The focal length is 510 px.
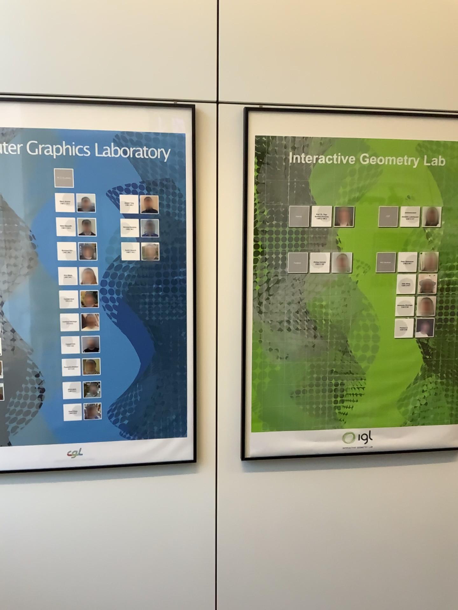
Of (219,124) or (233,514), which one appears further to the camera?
(233,514)

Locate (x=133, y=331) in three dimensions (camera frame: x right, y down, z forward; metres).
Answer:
(-0.34, 0.12, 1.83)

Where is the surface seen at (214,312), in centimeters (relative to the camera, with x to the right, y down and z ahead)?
(-5, 5, 188)

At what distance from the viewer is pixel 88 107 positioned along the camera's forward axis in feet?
5.63

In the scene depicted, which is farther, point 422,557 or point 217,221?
point 422,557

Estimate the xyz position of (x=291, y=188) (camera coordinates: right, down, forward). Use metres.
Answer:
(0.23, -0.40, 1.83)

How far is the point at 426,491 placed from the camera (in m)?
2.09

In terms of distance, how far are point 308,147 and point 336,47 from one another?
0.37 m

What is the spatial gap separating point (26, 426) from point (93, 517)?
43 cm

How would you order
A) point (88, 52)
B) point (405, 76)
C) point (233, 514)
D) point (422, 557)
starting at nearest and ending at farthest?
1. point (88, 52)
2. point (405, 76)
3. point (233, 514)
4. point (422, 557)

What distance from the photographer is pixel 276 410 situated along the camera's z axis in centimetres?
193

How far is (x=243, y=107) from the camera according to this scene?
1794mm

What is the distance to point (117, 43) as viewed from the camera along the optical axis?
1711mm

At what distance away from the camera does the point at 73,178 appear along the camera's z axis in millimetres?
1729

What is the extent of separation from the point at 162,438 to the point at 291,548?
71cm

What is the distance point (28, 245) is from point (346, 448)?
1.40 meters

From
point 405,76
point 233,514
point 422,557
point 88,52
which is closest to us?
point 88,52

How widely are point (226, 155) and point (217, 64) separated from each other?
1.00 feet

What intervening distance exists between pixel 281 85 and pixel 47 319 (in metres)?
1.16

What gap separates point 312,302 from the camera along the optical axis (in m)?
1.89

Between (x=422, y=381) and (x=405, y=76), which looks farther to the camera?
(x=422, y=381)

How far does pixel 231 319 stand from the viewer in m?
1.89

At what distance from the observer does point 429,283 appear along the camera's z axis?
6.35ft
